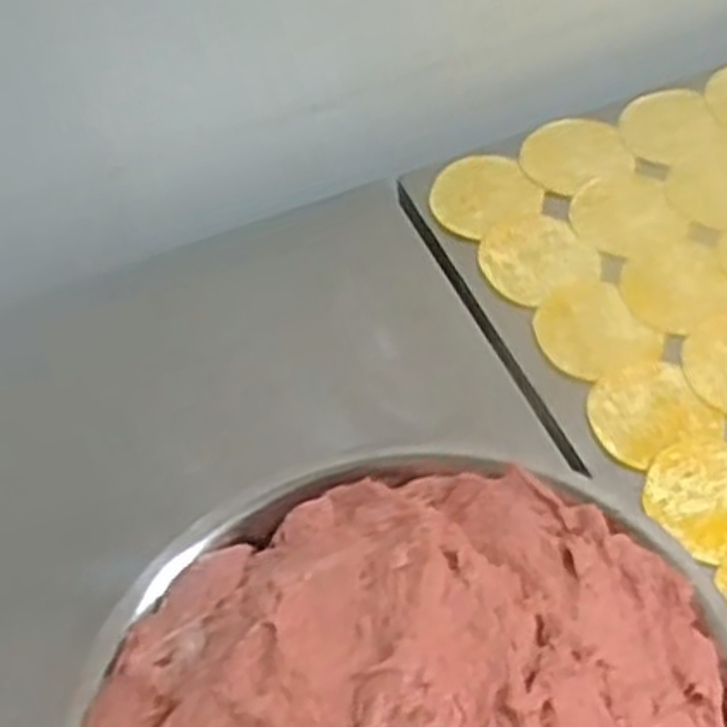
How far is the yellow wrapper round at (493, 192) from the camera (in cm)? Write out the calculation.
Edges: (428, 197), (544, 197)
Physical size ≈ 8.5 cm
Apparent size = 544 - 428 = 116 px
Focal length ≈ 1060 px
Distance from the camera = focal length · physical size / apparent size = 1060 · 8.5 / 116 = 77.7 cm
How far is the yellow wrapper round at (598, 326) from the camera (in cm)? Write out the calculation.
Edges: (553, 365), (655, 331)
Physical size ≈ 7.2 cm
Apparent size = √((655 - 553)² + (365 - 331)²) = 108 px
Distance from the camera = focal length · physical size / apparent size = 1060 · 7.2 / 108 = 70.7 cm
